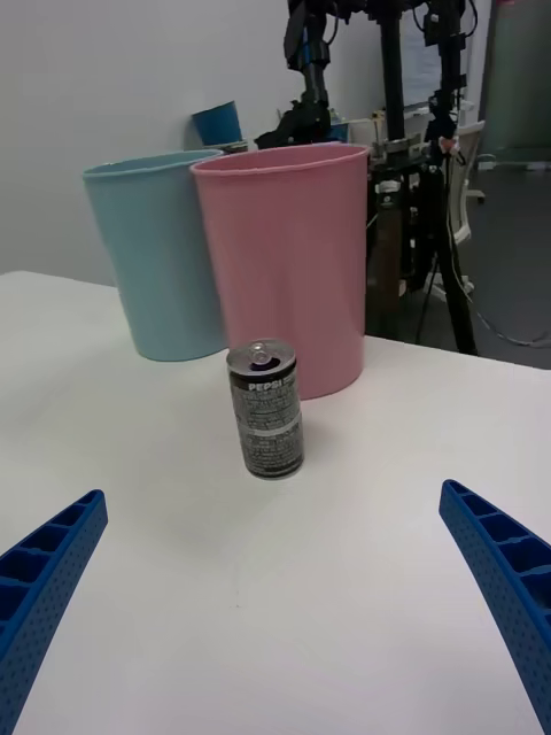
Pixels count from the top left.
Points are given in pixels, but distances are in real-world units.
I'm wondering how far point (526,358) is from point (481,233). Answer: 206.2 centimeters.
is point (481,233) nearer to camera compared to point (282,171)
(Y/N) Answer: N.
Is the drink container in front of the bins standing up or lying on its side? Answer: It is standing upright.
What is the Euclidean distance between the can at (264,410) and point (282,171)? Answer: 18.2 centimeters.
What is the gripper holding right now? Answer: The gripper isn't holding anything; its blue fingers are wide apart.
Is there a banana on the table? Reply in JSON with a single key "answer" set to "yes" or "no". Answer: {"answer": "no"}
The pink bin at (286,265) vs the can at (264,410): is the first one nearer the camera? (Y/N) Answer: N.
